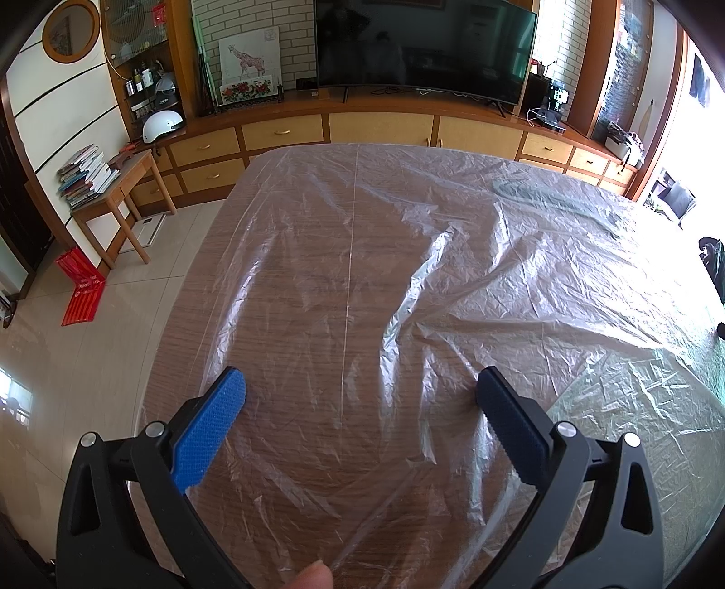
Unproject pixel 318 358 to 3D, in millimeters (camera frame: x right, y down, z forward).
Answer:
(-18, 27, 117)

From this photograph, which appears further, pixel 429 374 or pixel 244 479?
pixel 429 374

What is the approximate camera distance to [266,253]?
0.153m

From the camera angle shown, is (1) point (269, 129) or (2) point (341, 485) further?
(1) point (269, 129)

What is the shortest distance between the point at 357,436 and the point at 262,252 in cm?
11.2

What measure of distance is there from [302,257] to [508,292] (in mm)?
116

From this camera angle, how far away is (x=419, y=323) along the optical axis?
12.8 centimetres

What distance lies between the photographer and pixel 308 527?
0.076m

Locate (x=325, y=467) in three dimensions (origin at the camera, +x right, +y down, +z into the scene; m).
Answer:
(-0.013, 0.065, 0.090)

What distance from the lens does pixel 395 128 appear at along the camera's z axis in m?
1.268

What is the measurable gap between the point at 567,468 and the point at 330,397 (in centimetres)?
8.9

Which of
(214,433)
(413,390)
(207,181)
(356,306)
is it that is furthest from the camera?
(207,181)

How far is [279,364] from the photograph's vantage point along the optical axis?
0.377ft

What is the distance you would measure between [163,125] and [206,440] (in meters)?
1.829

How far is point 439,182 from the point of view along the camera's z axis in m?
0.199

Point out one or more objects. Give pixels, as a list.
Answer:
- TV (422, 45)

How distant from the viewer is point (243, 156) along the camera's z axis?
131.7cm

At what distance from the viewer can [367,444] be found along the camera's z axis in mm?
96
